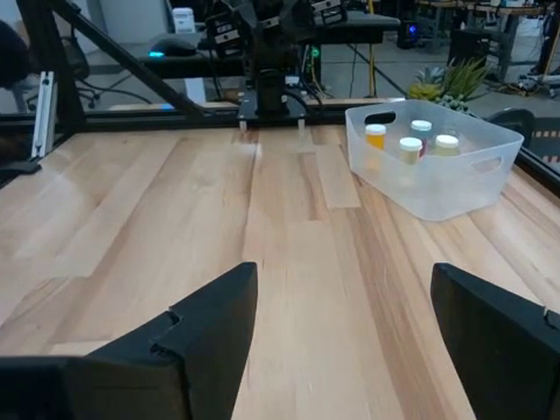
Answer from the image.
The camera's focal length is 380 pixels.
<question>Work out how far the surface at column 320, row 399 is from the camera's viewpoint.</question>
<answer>It's roughly 24 cm from the lens.</answer>
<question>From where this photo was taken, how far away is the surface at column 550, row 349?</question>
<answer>I'd say 6 cm.</answer>
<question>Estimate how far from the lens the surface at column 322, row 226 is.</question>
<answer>42 cm or so.</answer>
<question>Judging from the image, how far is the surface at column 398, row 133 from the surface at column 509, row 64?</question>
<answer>They're about 390 cm apart.</answer>
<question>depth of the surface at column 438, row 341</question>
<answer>The camera is 27 cm from the surface at column 438, row 341.</answer>
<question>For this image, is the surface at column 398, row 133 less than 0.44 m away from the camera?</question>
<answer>Nope.</answer>
